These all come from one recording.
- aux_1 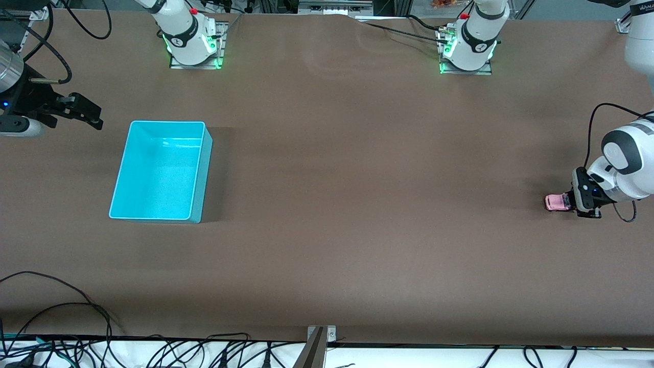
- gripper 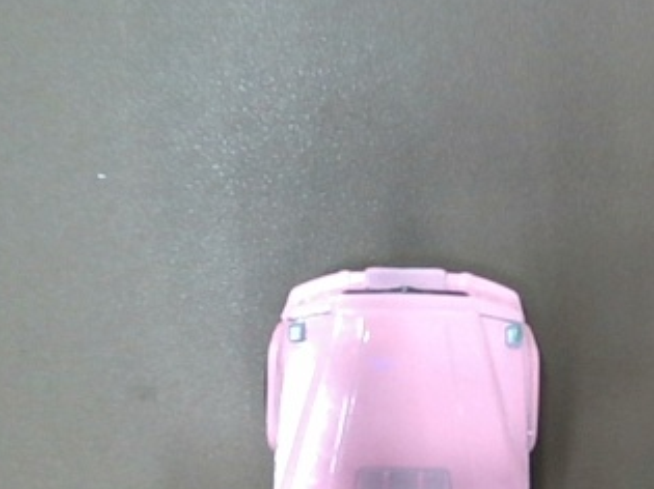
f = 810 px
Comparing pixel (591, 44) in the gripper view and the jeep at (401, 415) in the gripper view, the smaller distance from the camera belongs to the jeep at (401, 415) in the gripper view.
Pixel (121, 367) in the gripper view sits 176 mm from the camera.
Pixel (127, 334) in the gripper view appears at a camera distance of 176 mm.
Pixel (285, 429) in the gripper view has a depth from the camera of 140 mm.
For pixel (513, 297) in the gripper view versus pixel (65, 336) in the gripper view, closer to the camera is pixel (513, 297) in the gripper view.
